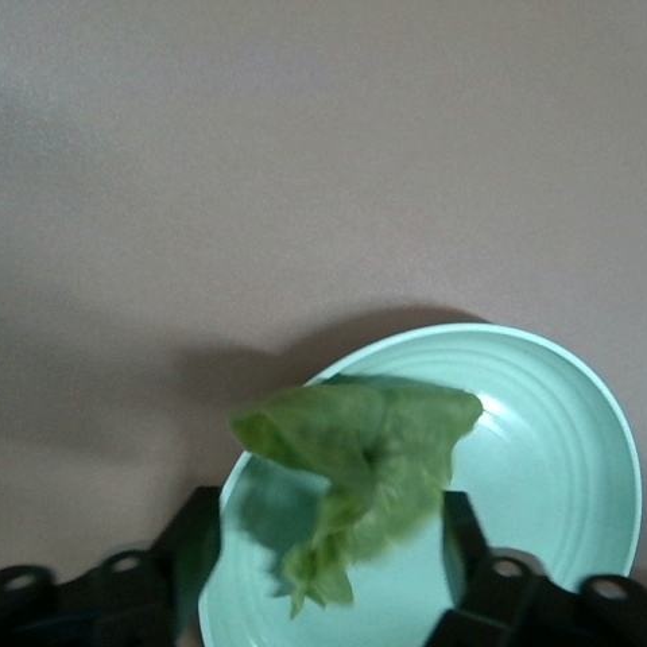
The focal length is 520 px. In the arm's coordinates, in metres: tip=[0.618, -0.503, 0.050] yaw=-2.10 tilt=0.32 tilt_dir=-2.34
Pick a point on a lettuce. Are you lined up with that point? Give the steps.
Lettuce: pixel (360, 458)
Where the gripper would land: (327, 517)
Error right in the image ~ 0.011 m
Error up in the image ~ 0.018 m
Image right, in the arm's axes = (cos(yaw), sin(yaw)) = (cos(-2.10), sin(-2.10)) = (-0.505, -0.863)
Image up, in the arm's axes = (-sin(yaw), cos(yaw)) = (0.863, -0.505)
Move = error right * image right + error up * image up = 0.011 * (-0.505, -0.863) + 0.018 * (0.863, -0.505) = (0.010, -0.019) m
New position = tip + move = (0.618, -0.503) + (0.010, -0.019) = (0.628, -0.522) m
Distance to move = sqrt(0.010**2 + (-0.019)**2) = 0.021 m
Lined up (within 0.02 m)? 0.021 >= 0.02, so no
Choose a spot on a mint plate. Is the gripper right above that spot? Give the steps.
Mint plate: pixel (564, 458)
Where the gripper would land: (327, 517)
Error right in the image ~ 0.117 m
Error up in the image ~ -0.009 m, ignoring height (the point only appears above the landing spot because of the viewpoint)
Image right, in the arm's axes = (cos(yaw), sin(yaw)) = (cos(-2.10), sin(-2.10)) = (-0.505, -0.863)
Image up, in the arm's axes = (-sin(yaw), cos(yaw)) = (0.863, -0.505)
Move = error right * image right + error up * image up = 0.117 * (-0.505, -0.863) + (-0.009) * (0.863, -0.505) = (-0.067, -0.096) m
New position = tip + move = (0.618, -0.503) + (-0.067, -0.096) = (0.551, -0.599) m
Distance to move = sqrt((-0.067)**2 + (-0.096)**2) = 0.117 m
Lined up (within 0.02 m)? 0.117 >= 0.02, so no
